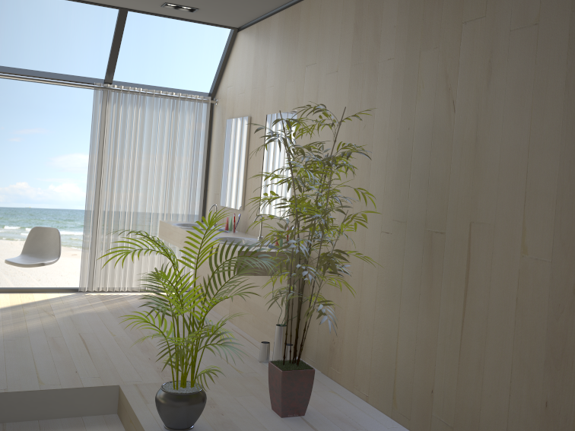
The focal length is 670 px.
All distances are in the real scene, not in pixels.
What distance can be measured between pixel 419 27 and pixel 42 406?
304 cm

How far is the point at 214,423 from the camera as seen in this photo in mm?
3599

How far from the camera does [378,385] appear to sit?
3995mm

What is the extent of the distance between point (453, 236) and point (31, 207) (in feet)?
48.0

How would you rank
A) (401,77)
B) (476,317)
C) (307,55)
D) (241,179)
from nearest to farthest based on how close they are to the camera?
(476,317)
(401,77)
(307,55)
(241,179)

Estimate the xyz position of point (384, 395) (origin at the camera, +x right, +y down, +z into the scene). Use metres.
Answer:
(0.56, 1.04, 3.93)

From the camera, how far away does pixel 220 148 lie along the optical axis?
6986 millimetres

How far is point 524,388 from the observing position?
9.56 ft

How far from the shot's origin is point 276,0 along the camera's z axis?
17.9 ft

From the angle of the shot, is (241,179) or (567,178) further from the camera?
(241,179)

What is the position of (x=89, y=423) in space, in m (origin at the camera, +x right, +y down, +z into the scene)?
(-1.13, 1.18, 3.96)

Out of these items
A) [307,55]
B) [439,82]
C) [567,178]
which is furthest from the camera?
[307,55]

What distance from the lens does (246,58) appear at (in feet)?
21.0

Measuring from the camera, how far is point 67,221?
16.6 metres

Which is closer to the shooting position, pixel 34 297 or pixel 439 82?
pixel 439 82

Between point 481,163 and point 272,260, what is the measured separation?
1.22m

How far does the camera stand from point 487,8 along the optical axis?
127 inches

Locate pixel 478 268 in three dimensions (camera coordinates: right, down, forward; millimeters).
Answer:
(917, 256, 3217)

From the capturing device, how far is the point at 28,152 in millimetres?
16158

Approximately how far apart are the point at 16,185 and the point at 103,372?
13.0 meters

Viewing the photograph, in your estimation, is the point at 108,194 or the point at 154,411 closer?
the point at 154,411

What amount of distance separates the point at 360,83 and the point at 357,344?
167 cm

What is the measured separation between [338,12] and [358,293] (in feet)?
6.45
